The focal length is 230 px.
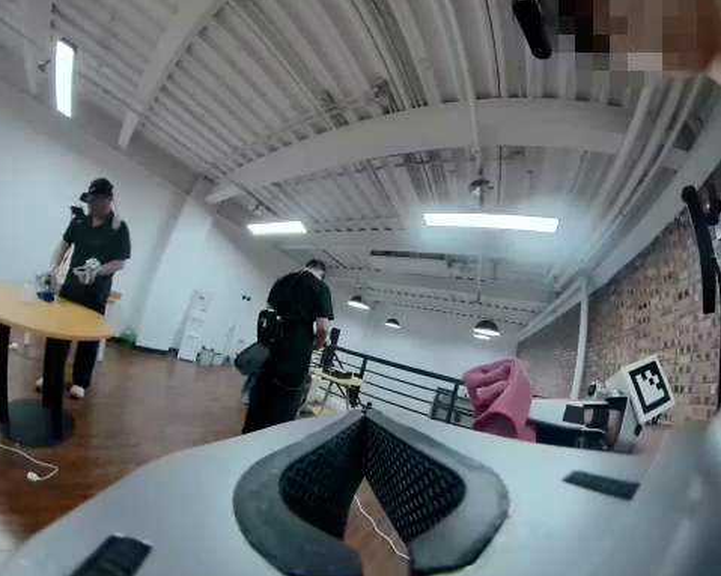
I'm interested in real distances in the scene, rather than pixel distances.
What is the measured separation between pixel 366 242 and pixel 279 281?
91.81 inches

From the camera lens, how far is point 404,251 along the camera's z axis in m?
3.911

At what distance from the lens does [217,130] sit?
88.63 inches

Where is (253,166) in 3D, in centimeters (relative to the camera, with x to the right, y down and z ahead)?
(-143.0, -164.8, 271.5)

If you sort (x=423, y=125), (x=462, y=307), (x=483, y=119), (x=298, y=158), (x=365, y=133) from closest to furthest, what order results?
(x=483, y=119) < (x=423, y=125) < (x=365, y=133) < (x=298, y=158) < (x=462, y=307)

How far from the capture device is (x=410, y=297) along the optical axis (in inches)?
227.62

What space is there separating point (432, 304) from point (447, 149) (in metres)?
4.148

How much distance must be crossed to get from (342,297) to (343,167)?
4526mm

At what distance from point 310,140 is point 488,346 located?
5.715 metres

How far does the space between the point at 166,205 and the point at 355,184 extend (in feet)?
10.087

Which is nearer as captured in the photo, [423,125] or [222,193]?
[423,125]

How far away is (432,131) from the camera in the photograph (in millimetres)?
1538

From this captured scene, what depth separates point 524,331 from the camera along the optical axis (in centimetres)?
493.5

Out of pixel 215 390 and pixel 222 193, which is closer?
pixel 215 390

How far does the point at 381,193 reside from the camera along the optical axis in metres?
2.905

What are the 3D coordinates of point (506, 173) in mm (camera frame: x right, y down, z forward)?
(1451, -1165, 1922)

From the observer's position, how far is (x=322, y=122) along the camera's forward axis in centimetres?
200.4

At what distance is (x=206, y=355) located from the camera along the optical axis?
3480 mm

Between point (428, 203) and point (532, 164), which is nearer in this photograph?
point (532, 164)

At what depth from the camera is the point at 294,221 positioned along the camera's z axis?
9.854 ft

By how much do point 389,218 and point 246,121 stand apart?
7.672 ft

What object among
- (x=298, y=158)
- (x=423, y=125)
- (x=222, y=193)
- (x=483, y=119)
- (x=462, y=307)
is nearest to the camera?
(x=483, y=119)

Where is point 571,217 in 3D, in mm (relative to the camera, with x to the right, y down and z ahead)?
(2460, -865, 2039)
